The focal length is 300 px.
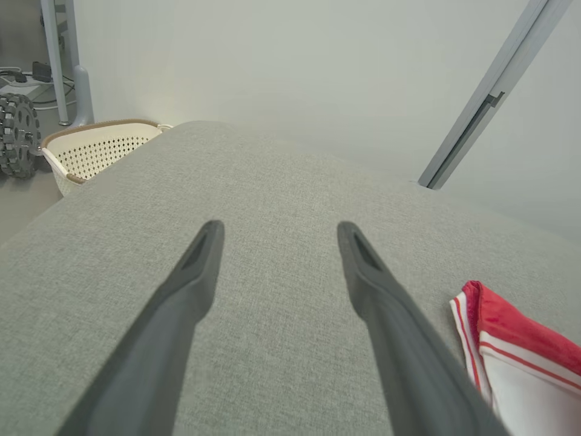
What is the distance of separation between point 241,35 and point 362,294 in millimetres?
757

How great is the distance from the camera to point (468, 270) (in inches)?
12.69

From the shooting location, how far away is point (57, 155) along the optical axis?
0.726 metres

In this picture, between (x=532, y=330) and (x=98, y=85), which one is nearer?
(x=532, y=330)

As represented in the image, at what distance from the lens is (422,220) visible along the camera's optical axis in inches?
15.00

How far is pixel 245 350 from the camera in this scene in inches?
8.15

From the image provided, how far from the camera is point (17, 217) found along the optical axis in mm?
680

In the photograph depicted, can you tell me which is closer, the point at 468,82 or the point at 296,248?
the point at 296,248

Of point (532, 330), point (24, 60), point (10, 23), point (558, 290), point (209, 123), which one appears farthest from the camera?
point (10, 23)

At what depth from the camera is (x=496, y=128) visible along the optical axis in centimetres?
66.8

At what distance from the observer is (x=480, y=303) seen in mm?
250

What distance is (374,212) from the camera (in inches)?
14.40

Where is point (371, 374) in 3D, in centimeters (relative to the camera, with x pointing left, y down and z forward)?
(-5.8, 11.2, 21.4)

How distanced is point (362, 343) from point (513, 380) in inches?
4.87

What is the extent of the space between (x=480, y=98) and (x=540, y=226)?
39.5cm

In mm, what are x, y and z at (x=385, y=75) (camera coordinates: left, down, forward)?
(-214, -320, 657)

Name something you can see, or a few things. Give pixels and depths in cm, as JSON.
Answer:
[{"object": "black wheeled machine", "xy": [11, 134], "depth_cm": 66.0}, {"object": "garment", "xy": [539, 364], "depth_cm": 23.8}]

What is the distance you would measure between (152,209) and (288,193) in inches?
5.92
